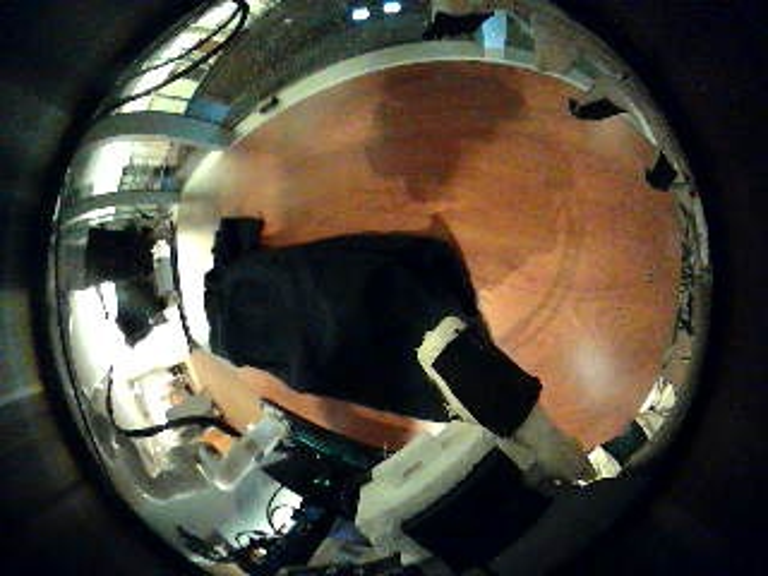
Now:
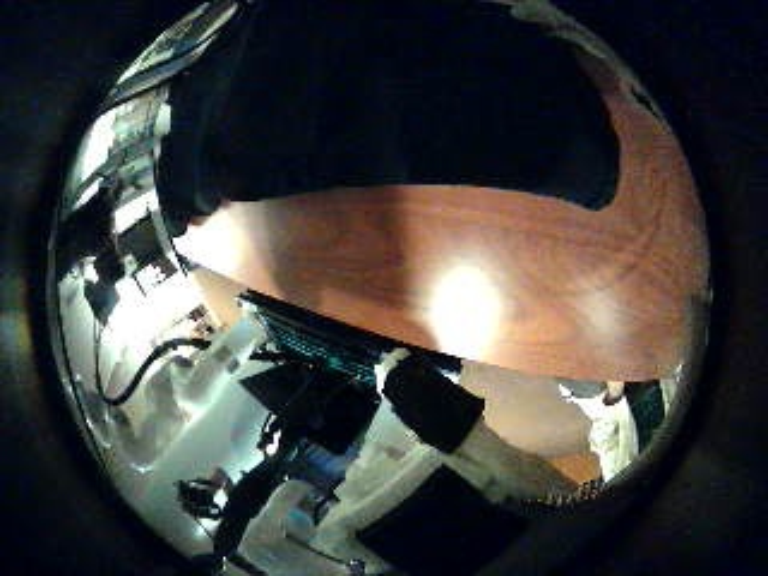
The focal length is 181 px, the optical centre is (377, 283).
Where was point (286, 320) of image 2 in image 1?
[311, 427]
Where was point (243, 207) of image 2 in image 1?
hidden
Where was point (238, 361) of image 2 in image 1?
[263, 452]
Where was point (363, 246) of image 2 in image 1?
[391, 421]
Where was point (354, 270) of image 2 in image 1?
[384, 427]
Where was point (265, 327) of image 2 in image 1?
[285, 427]
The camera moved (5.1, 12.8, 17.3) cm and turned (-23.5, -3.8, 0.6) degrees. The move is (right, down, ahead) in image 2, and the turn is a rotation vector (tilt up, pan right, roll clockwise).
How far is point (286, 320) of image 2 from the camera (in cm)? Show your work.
Same point in image 1: (311, 427)
Lens distortion: too large to triangulate
Estimated depth: about 37.6 cm
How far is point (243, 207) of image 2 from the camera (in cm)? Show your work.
Same point in image 1: hidden, so can't triangulate
Estimated depth: about 16.3 cm
